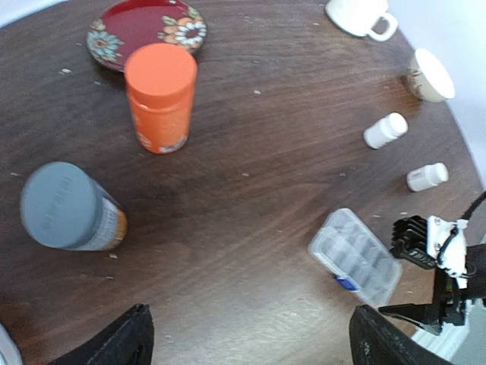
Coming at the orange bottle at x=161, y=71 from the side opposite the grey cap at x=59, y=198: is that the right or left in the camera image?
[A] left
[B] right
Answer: [B]
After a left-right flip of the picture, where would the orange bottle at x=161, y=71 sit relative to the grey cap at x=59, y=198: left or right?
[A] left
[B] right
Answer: [A]
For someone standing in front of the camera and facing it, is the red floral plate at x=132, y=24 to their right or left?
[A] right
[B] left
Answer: [A]
